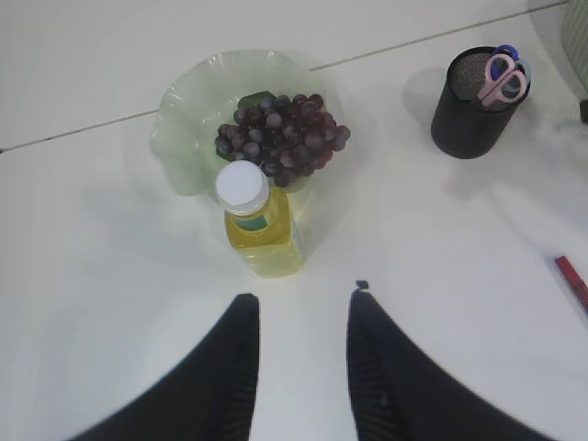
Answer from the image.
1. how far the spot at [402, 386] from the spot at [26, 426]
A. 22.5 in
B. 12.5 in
A
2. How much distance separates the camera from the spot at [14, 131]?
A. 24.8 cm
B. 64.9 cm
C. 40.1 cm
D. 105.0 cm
B
